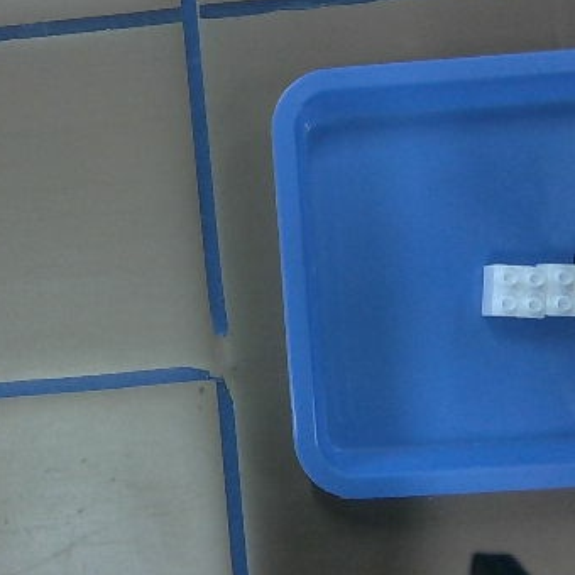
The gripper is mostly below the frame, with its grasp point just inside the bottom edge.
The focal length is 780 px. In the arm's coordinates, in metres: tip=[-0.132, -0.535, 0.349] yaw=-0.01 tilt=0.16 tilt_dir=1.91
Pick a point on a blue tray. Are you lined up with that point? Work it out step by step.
Blue tray: pixel (427, 171)
Going straight down, the gripper lands at: (224, 395)
Error right in the image ≈ 0.134 m
Error up in the image ≈ 0.144 m
Image right, in the arm's axes = (cos(yaw), sin(yaw)) = (cos(-0.01), sin(-0.01)) = (1.000, -0.010)
Image up, in the arm's axes = (-sin(yaw), cos(yaw)) = (0.010, 1.000)
Move = error right × image right + error up × image up = 0.134 × (1.000, -0.010) + 0.144 × (0.010, 1.000) = (0.135, 0.143) m
Goal = tip + move = (-0.132, -0.535) + (0.135, 0.143) = (0.003, -0.392) m
Length of the move = √(0.135² + 0.143²) = 0.197 m
Lined up (within 0.02 m)? 0.197 ≥ 0.02, so no
